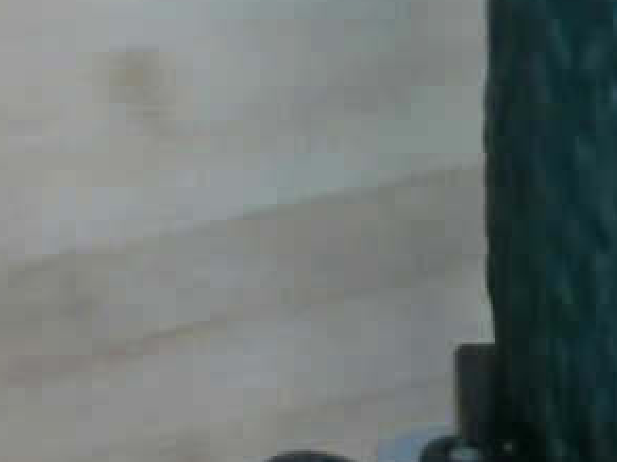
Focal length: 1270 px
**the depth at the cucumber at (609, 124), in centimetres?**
Around 14.1 cm

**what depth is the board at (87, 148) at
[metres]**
Around 0.313 m

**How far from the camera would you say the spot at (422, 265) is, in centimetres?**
Around 30.3 cm

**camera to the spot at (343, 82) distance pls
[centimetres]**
Around 31.3 cm

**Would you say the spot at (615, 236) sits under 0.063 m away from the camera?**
No

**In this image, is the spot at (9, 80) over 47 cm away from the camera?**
No

